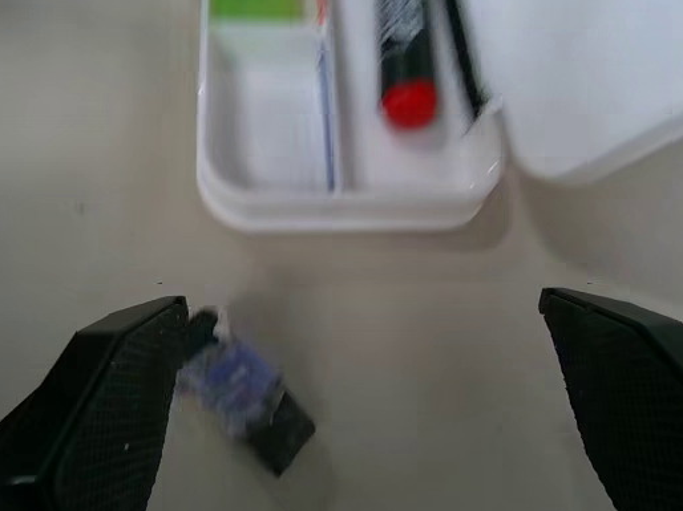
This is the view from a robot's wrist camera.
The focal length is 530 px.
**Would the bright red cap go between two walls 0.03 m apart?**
yes

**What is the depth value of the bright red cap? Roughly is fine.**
0.14 m

